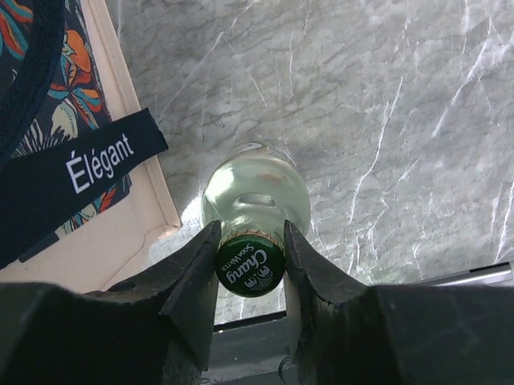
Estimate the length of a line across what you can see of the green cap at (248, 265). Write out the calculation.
True size: about 2.0 cm
Edge pixels: (216, 265), (284, 265)
Size in pixels = 284 - 216 = 68 px
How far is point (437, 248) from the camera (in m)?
0.30
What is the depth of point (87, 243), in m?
0.20
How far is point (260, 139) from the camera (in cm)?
27.6
